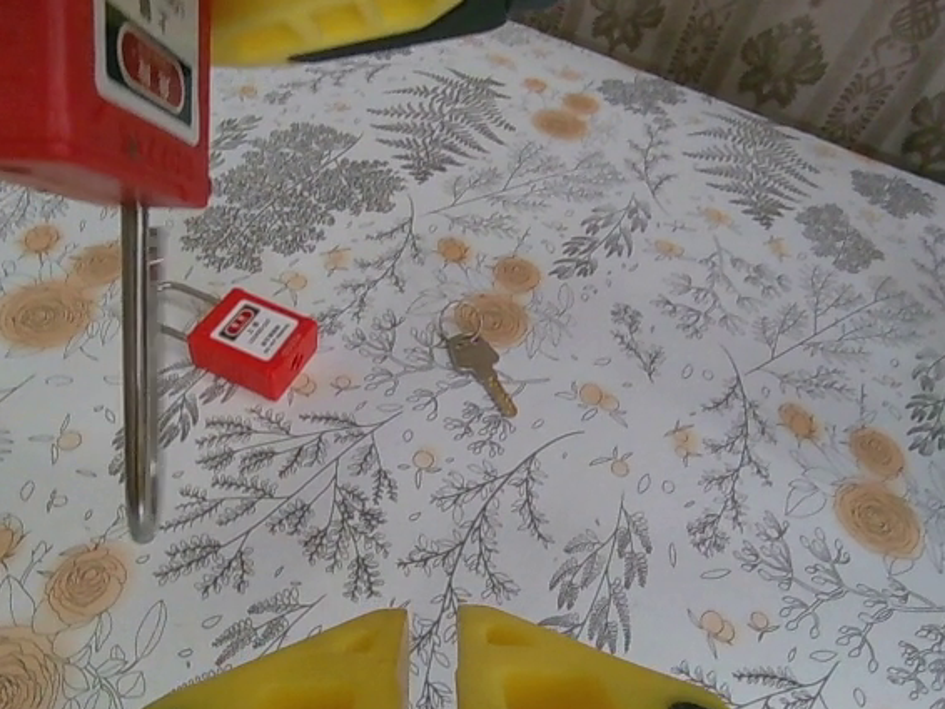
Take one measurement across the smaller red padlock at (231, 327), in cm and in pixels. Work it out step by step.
True size ~ 4.1 cm
Edge pixels: (211, 373), (248, 292)
Size in the image = sqrt((248 - 211)**2 + (373 - 292)**2) = 89 px
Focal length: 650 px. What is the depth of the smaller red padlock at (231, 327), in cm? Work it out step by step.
Distance from the camera = focal length * true size / size in the image = 650 * 4.1 / 89 = 29.9 cm
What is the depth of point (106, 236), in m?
0.35
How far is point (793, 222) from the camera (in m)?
0.43
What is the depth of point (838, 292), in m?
0.39
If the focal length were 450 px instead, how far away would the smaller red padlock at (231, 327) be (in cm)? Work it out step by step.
Distance from the camera = focal length * true size / size in the image = 450 * 4.1 / 89 = 20.7 cm
